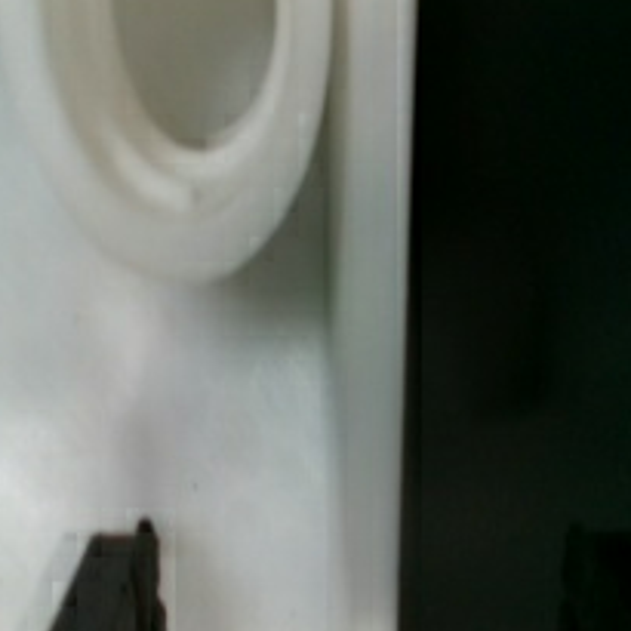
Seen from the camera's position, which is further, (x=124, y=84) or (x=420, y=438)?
(x=420, y=438)

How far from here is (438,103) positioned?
85mm

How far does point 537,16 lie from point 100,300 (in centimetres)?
8.1

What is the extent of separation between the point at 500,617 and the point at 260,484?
5.7 centimetres

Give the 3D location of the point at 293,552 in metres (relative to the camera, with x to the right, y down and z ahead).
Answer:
(-0.004, 0.027, 0.100)

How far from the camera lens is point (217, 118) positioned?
8.1cm

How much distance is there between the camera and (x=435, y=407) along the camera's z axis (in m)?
0.097

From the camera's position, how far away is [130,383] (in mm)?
90

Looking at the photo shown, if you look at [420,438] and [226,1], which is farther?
[420,438]

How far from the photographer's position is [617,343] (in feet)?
0.318

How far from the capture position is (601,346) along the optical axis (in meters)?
0.097

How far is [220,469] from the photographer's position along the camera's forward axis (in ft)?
0.312

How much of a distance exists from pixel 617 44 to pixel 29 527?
0.389 feet

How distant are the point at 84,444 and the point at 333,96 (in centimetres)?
5.8

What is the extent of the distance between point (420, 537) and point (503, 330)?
1.18 inches

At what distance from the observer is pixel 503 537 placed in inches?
4.13

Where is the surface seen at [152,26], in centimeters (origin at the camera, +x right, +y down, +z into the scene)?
(-2.6, -2.6, 7.8)

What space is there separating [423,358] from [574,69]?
3.9cm

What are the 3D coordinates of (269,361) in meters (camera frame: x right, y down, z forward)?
(-0.009, 0.005, 0.091)

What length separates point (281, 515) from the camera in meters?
0.098
